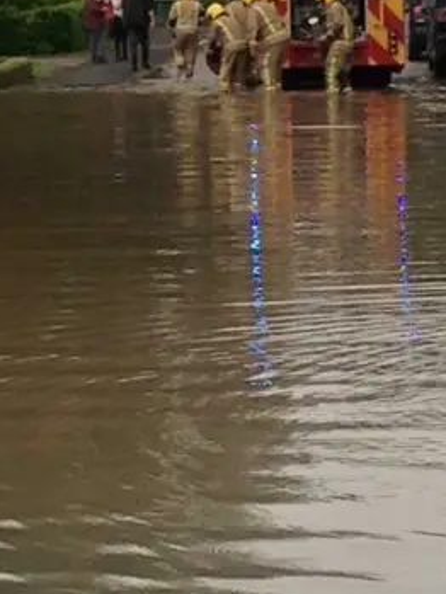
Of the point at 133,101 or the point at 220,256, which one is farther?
the point at 133,101

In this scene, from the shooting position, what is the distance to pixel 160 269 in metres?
15.1

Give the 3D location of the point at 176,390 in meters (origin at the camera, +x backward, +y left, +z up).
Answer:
(-10.88, 0.21, -0.41)

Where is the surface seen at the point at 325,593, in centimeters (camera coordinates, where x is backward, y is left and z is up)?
(-752, -31, -90)

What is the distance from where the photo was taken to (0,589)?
7.68 meters

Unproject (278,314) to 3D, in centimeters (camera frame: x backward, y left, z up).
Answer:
(-1309, -29, -9)

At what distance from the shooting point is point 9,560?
8029 mm

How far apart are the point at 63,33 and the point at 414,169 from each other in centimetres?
3731

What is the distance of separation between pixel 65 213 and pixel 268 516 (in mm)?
10588

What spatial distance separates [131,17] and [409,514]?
43.4m

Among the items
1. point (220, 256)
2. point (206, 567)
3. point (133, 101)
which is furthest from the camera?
point (133, 101)

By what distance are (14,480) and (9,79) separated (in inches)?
1386

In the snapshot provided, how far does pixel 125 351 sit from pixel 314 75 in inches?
1125

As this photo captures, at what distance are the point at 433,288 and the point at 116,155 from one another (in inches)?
453

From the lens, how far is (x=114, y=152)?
84.3ft

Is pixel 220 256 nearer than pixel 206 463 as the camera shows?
No

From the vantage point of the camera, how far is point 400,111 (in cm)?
3278

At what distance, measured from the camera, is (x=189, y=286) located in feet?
46.7

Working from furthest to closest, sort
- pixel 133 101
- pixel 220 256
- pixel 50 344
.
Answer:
pixel 133 101 > pixel 220 256 > pixel 50 344

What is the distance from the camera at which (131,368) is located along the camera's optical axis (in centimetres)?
1148

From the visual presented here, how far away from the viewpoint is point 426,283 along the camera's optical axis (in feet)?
46.7

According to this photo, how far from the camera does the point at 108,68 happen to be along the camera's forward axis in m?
50.1

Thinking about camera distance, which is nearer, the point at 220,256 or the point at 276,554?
the point at 276,554
